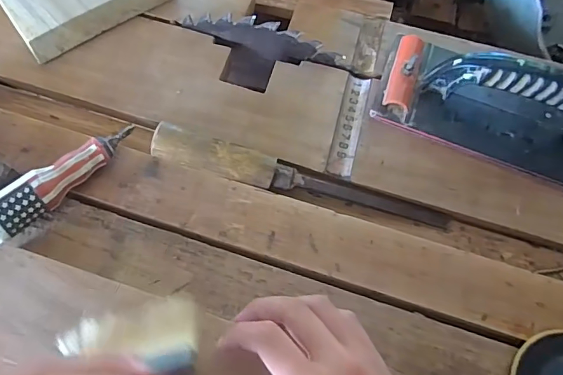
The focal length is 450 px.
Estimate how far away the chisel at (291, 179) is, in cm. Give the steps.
Opposite edges: (152, 138), (446, 228)
Physical span ≈ 25.5 cm
Span in the image = √((446 - 152)² + (228 - 138)²) = 307 px
Distance from the camera = focal length × physical span / span in the image = 450 × 25.5 / 307 = 37.4 cm
